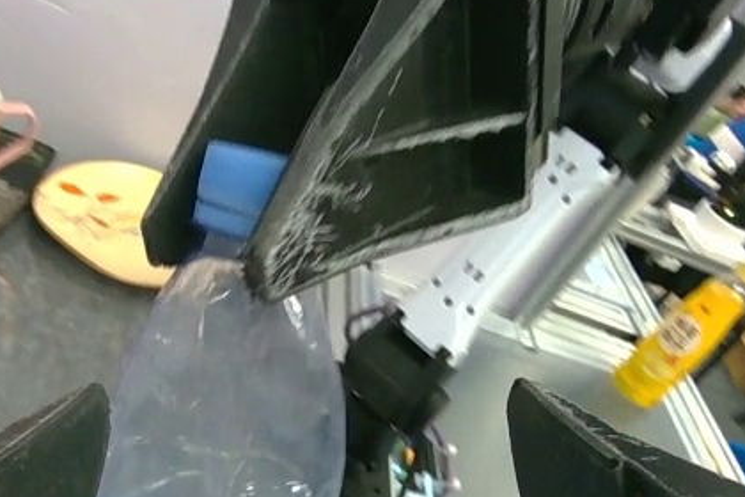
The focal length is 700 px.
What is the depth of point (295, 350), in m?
0.157
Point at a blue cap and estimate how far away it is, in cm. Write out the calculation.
Pixel: (238, 181)
Edge pixels: (228, 237), (248, 145)
Size in pixels = sqrt((248 - 228)^2 + (237 - 145)^2) = 94 px
Physical size: about 2.1 cm
Depth = focal length * physical size / size in pixels = 700 * 2.1 / 94 = 15.6 cm
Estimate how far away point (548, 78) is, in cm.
17.5
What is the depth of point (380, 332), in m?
0.543
